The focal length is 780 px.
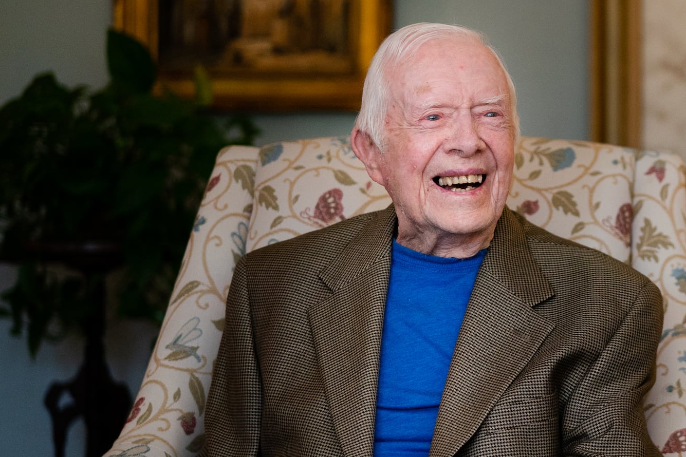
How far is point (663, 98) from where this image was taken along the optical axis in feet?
7.63

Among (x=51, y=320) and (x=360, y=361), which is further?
(x=51, y=320)

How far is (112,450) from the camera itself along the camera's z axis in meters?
1.31

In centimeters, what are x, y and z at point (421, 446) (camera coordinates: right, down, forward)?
(12, 34, 120)

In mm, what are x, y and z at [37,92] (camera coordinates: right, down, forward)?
(-855, -382, 2201)

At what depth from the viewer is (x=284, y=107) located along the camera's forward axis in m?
2.55

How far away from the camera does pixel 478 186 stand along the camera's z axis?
1.26 meters

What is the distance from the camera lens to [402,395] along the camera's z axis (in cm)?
123

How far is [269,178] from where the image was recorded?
5.44 ft

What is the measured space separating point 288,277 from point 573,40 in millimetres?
1498

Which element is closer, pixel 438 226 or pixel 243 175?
pixel 438 226

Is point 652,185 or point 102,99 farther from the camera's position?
point 102,99

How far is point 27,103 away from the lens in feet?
7.03

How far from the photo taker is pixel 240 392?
1306mm

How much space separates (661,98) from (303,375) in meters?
1.59

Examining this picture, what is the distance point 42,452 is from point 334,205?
1713 millimetres

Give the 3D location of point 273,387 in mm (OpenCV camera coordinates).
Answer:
(-114, 262, 1283)

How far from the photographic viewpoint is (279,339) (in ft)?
4.30

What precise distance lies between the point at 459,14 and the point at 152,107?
102 cm

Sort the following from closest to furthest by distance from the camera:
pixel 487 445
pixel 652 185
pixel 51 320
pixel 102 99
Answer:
pixel 487 445 → pixel 652 185 → pixel 102 99 → pixel 51 320

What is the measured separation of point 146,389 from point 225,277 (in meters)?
0.27

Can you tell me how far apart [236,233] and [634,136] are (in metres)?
1.33

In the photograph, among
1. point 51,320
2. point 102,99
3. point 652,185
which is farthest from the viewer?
point 51,320
